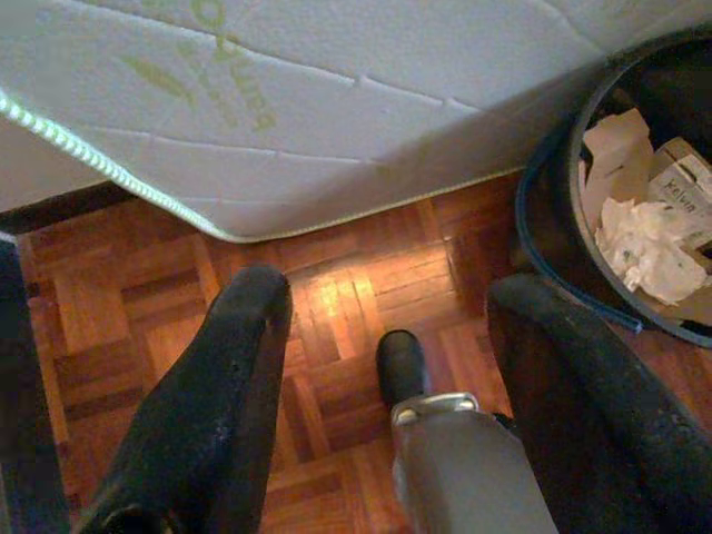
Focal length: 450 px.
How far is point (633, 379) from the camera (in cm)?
6.3
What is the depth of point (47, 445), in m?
0.66
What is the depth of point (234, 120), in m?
0.34
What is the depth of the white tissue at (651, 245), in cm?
50.2
